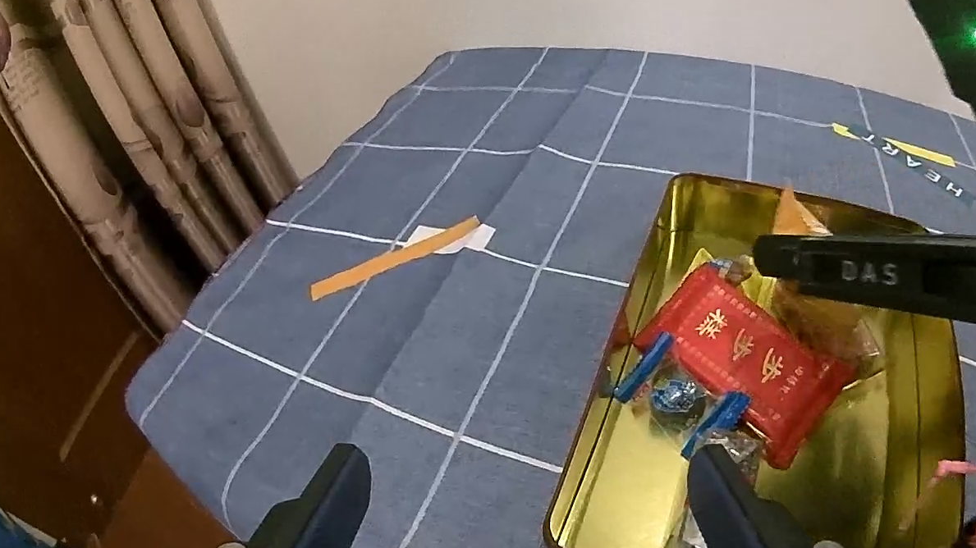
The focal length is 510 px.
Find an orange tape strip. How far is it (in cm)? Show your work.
Position in the image: (359, 273)
Edges: (310, 294), (479, 223)
Span in pixels = sqrt((479 - 310)**2 + (294 - 223)**2) = 183 px
Actual span ~ 13.8 cm
Depth = focal length * actual span / span in pixels = 510 * 13.8 / 183 = 38.5 cm
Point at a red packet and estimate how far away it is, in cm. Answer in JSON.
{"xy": [729, 343], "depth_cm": 24.4}
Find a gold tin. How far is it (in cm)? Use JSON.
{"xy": [852, 484], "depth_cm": 20.7}
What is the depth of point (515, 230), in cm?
35.1
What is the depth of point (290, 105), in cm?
82.0
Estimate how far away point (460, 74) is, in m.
0.56
